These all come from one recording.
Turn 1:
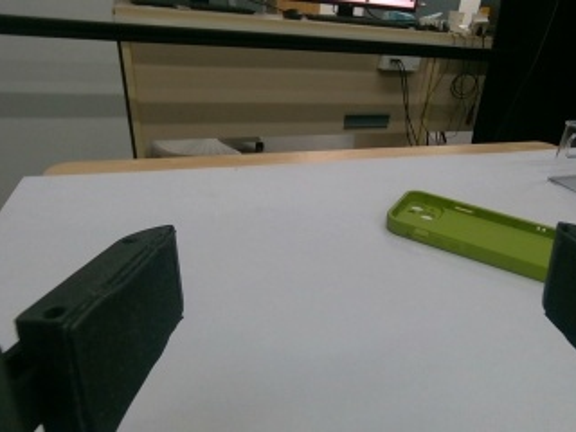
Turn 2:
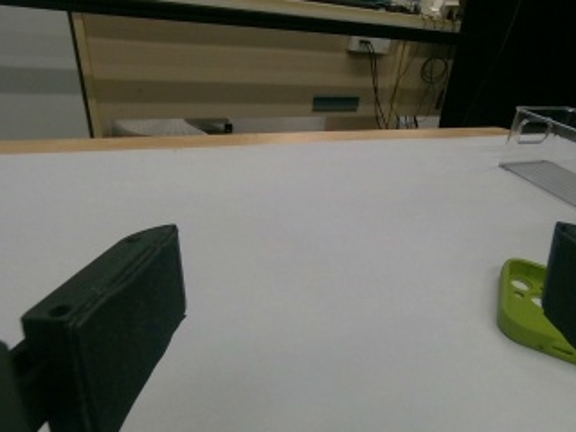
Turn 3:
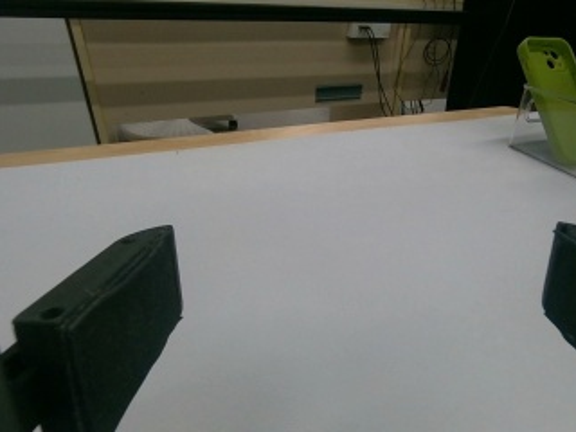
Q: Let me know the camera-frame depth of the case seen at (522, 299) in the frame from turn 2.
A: approximately 9.6 in
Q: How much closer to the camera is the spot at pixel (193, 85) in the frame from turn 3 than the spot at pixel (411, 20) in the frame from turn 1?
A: 8.9 in
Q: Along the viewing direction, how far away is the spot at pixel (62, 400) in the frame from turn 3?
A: approximately 2.4 in
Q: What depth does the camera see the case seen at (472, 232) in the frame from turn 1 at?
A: approximately 13.0 in
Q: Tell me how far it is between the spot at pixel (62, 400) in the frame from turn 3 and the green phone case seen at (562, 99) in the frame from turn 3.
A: approximately 18.8 in
